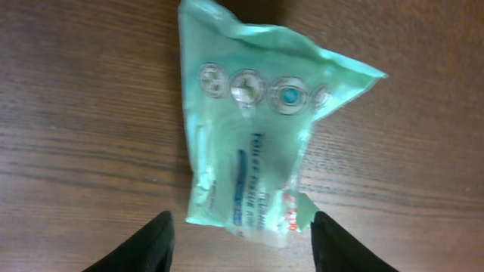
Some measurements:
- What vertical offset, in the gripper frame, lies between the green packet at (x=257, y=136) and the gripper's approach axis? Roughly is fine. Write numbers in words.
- thirty millimetres up
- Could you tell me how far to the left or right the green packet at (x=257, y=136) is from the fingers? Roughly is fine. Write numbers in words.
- seven millimetres right
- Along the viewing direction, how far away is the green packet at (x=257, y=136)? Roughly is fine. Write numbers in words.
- ninety-eight millimetres
